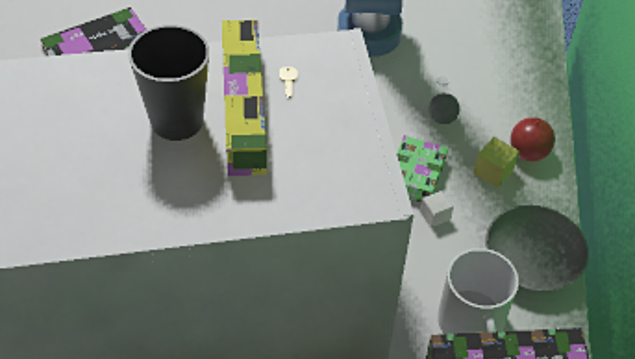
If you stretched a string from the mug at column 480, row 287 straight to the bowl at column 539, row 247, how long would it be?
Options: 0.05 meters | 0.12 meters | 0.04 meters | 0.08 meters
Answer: 0.12 meters
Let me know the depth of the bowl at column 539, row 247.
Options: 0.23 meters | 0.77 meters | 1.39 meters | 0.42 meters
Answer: 1.39 meters
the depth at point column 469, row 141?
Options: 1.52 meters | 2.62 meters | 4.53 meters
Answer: 1.52 meters
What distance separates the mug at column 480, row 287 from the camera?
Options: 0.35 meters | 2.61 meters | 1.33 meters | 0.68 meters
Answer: 1.33 meters
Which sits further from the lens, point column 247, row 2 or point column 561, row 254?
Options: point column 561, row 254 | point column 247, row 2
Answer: point column 247, row 2
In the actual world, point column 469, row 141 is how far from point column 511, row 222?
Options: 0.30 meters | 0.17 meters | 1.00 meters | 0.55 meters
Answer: 0.17 meters
